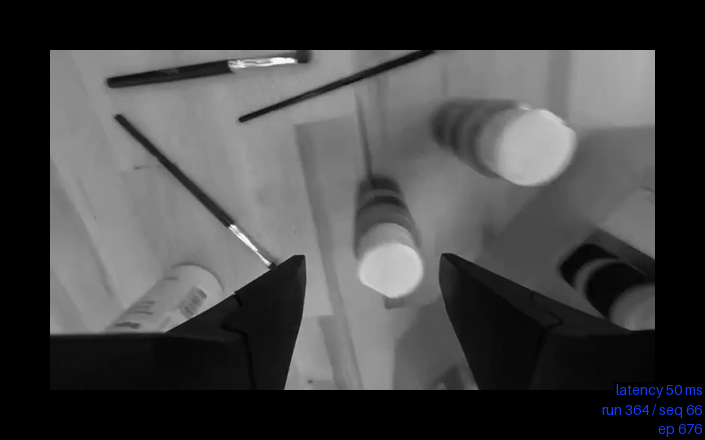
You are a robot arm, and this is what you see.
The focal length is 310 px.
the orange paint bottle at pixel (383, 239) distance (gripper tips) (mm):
21
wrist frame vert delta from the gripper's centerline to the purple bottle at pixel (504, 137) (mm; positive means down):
-45
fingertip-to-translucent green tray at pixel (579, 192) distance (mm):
141
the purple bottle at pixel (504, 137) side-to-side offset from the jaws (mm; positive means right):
43
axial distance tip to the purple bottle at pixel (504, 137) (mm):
14
